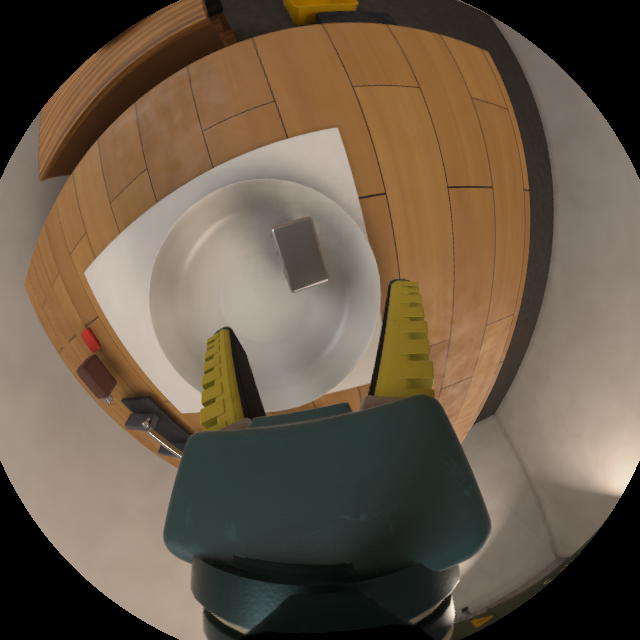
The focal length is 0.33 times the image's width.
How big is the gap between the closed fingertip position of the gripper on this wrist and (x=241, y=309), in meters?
0.096

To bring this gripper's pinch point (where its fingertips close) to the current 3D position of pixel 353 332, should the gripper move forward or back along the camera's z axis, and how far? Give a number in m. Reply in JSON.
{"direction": "forward", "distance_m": 0.073}

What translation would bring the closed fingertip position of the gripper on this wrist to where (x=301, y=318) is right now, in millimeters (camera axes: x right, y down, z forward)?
(-14, -2, 81)

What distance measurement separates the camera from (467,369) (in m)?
0.331

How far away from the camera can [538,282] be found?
105.1 centimetres

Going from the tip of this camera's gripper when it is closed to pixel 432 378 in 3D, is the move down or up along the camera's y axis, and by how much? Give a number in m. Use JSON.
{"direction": "down", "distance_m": 0.018}

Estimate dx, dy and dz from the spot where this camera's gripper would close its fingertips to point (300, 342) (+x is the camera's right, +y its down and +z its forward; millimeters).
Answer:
(-15, 23, 82)

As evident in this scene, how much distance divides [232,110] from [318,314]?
0.797 feet

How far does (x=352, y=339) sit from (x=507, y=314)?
0.309m

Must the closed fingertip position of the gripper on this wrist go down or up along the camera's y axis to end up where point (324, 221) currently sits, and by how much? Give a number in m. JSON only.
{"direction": "up", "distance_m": 0.094}

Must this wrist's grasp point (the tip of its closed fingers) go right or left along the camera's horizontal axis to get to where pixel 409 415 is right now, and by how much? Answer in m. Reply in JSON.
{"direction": "right", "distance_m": 0.026}

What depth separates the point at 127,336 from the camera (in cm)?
24.7

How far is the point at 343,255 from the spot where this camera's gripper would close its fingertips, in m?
0.095

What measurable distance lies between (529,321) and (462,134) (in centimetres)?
210.4

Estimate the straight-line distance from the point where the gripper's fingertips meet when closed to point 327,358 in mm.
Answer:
90

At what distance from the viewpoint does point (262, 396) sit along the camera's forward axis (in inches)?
7.71

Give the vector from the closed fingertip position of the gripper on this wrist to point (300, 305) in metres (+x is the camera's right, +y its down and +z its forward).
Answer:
(-0.014, -0.016, 0.077)

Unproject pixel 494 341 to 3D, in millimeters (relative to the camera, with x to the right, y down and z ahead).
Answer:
(329, 41, 301)

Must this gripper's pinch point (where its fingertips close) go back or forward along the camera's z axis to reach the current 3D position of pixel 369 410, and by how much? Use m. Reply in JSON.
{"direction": "back", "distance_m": 0.092}

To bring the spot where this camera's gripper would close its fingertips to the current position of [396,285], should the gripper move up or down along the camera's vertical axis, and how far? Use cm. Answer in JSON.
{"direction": "up", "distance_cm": 2.1}
